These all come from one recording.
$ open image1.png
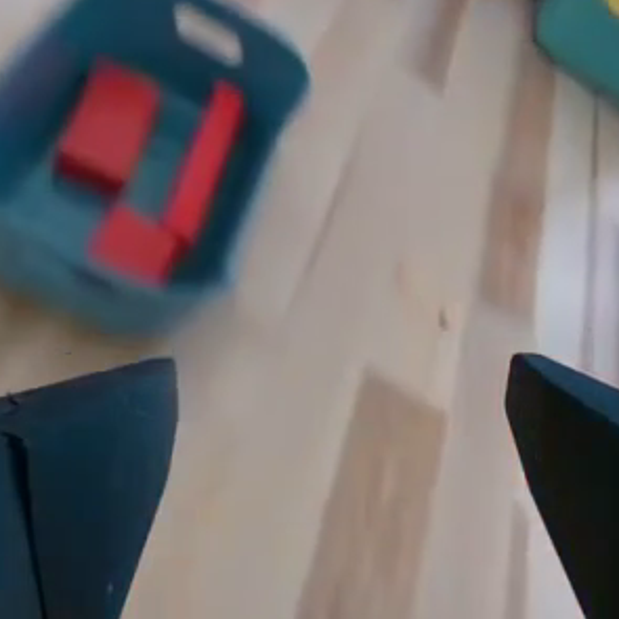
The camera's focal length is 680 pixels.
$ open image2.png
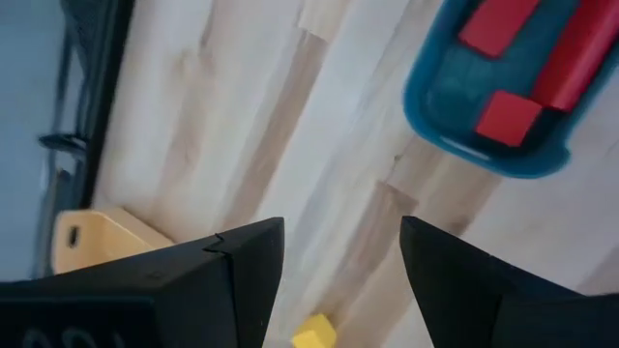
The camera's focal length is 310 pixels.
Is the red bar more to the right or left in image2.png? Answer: right
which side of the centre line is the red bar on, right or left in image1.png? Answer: left
